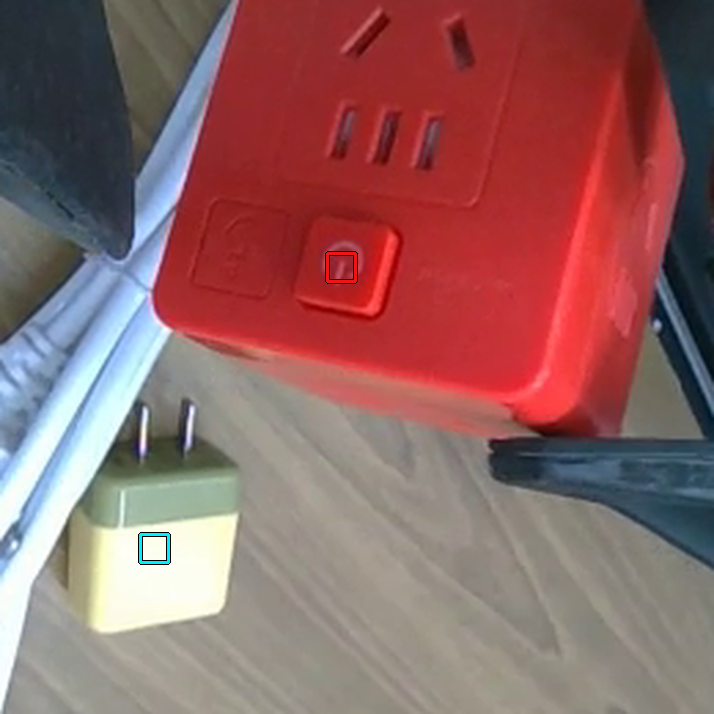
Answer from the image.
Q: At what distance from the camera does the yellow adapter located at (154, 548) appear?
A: Approx. 29.5 centimeters.
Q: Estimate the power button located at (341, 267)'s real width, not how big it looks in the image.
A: Approx. 1.2 centimeters.
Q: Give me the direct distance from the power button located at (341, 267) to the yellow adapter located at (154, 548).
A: Approx. 17.5 centimeters.
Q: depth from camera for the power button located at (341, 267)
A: Approx. 14.2 centimeters.
